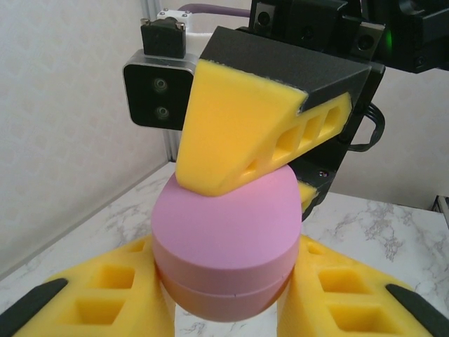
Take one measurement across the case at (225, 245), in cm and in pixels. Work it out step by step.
Physical size ~ 3.4 cm
Edges: (153, 250), (299, 241)
Apparent size = sqrt((299 - 153)**2 + (250 - 241)**2) = 146 px
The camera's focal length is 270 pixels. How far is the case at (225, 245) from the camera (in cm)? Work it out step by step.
Distance = focal length * physical size / apparent size = 270 * 3.4 / 146 = 6.3 cm
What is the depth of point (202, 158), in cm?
7.3
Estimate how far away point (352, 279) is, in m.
0.064
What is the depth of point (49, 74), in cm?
52.1
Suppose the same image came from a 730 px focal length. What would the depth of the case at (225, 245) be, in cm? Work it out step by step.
Distance = focal length * physical size / apparent size = 730 * 3.4 / 146 = 17.0 cm
